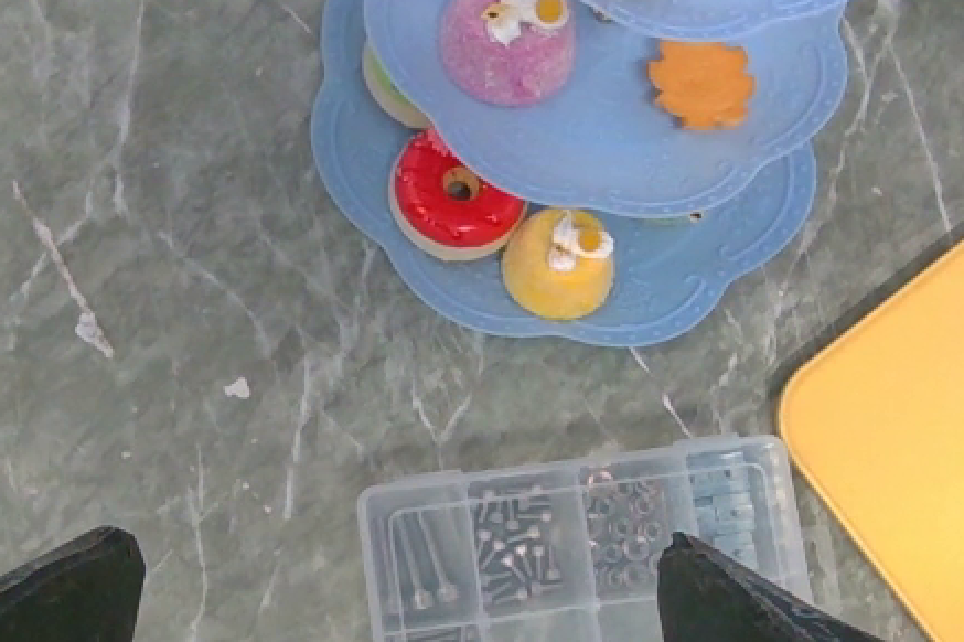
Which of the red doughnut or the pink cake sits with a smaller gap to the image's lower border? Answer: The red doughnut
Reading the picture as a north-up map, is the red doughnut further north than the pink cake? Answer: No
